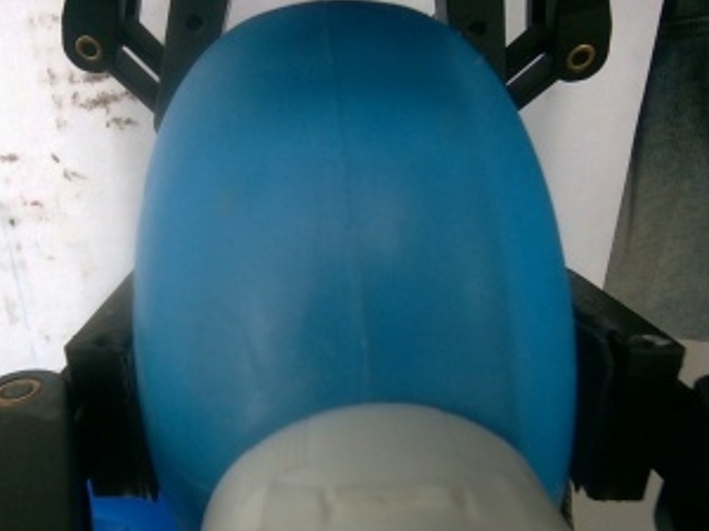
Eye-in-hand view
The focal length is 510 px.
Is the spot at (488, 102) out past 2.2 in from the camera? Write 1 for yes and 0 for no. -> 1
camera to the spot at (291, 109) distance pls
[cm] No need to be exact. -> 7 cm or so.
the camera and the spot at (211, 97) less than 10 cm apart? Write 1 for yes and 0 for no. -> 1
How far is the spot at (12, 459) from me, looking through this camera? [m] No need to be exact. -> Looks like 0.06 m.
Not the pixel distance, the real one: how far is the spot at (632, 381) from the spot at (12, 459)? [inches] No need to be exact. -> I get 3 in.
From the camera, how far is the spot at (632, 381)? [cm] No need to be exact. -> 7 cm.
